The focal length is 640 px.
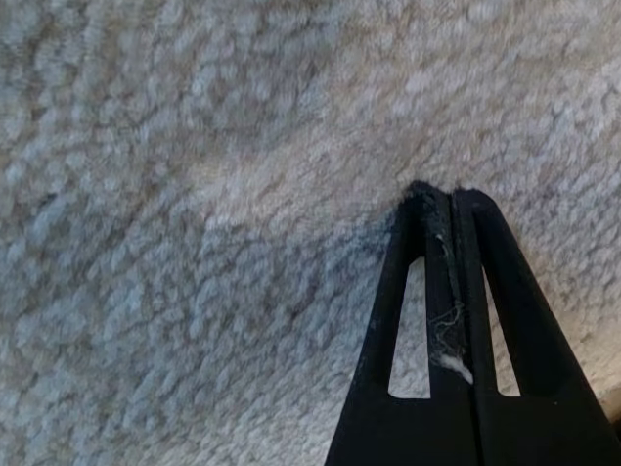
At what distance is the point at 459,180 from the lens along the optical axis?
14.0cm

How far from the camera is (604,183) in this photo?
0.16 meters

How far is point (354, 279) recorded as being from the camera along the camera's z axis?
142 mm

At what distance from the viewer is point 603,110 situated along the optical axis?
140mm
